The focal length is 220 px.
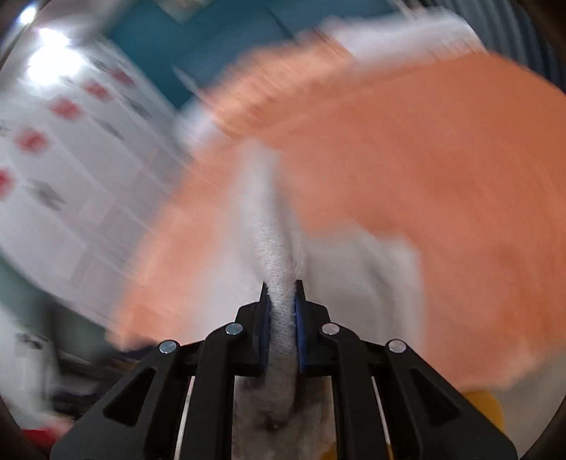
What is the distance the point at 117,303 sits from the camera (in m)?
1.018

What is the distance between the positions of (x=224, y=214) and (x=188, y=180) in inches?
21.68

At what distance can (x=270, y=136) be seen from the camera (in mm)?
712

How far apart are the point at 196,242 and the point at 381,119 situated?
0.560 metres

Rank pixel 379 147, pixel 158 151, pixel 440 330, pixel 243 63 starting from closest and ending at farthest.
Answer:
pixel 440 330 → pixel 379 147 → pixel 243 63 → pixel 158 151

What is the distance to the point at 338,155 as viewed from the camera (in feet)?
1.408

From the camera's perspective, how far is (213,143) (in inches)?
44.38

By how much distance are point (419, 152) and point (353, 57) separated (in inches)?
25.06

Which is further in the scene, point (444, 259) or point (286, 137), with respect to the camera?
point (286, 137)

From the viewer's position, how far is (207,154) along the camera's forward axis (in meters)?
1.053

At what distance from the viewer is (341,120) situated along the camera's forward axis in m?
0.519

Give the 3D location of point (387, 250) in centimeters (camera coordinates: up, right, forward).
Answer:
(-2.6, 13.0, 25.0)

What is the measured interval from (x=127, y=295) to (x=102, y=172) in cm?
107.1

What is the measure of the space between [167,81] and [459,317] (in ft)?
8.208

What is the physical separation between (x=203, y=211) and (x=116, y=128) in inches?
58.24

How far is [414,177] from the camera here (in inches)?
11.42

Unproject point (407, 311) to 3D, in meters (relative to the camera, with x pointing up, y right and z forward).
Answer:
(-0.086, 0.131, 0.191)

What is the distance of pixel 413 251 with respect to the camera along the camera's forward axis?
0.755ft

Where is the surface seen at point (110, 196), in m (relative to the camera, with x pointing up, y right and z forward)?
(0.237, -1.203, 1.161)

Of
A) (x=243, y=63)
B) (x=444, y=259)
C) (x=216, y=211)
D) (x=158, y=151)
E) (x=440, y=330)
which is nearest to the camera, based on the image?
(x=440, y=330)

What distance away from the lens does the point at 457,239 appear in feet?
0.660

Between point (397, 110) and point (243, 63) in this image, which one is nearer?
point (397, 110)

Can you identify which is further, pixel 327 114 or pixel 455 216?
pixel 327 114
